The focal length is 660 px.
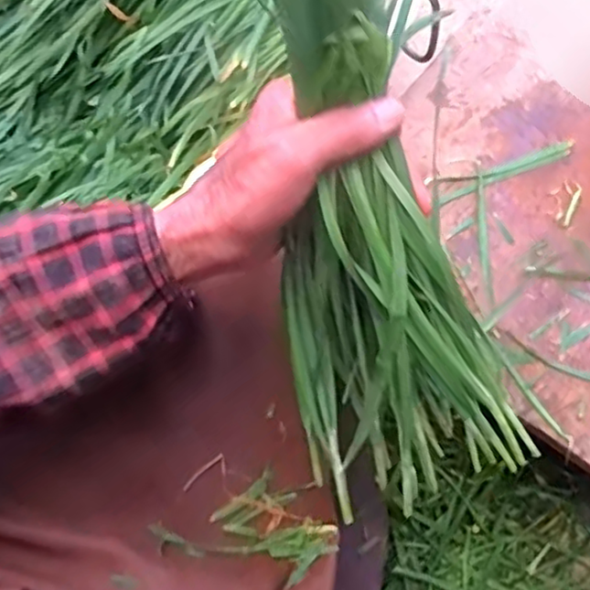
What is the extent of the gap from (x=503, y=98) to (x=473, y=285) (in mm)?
215

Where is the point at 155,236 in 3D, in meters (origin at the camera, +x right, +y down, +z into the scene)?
(-0.069, -0.031, 0.340)

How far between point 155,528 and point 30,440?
0.325 ft

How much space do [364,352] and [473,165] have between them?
32.3 cm

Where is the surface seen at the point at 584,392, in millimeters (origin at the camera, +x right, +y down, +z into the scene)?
(248, 83, 549)

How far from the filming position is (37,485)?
461 millimetres

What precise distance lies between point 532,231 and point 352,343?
0.30 meters

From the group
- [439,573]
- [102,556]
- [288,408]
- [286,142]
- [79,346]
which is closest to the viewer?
[286,142]

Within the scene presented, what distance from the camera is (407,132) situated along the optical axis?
642 mm

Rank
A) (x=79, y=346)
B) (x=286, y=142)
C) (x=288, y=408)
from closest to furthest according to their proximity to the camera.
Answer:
(x=286, y=142) < (x=79, y=346) < (x=288, y=408)

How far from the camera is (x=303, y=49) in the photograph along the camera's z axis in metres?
0.31

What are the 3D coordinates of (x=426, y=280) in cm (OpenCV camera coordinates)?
(7.3, -0.9, 35.8)

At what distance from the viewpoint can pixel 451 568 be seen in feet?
2.45

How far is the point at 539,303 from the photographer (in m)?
0.58

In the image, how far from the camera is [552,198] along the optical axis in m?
0.61

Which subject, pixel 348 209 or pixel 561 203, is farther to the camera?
pixel 561 203

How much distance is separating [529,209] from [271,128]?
1.223 ft

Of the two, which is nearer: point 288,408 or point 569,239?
point 288,408

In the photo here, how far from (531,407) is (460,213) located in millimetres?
190

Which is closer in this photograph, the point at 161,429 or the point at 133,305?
the point at 133,305

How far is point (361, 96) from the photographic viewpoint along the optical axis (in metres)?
0.33

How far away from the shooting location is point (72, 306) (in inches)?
13.66

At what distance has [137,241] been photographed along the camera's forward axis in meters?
0.34
